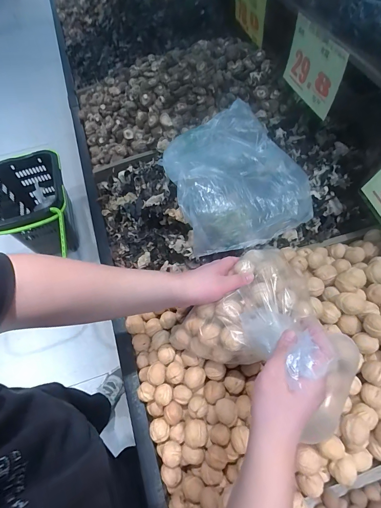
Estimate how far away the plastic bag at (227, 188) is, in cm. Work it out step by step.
Edge pixels: (204, 123), (265, 243)
Actual span ≈ 27.6 cm
Span in pixels = √((265 - 204)² + (243 - 123)²) = 135 px
Focal length ≈ 290 px
Distance from the camera = focal length · actual span / span in pixels = 290 · 27.6 / 135 = 59.3 cm
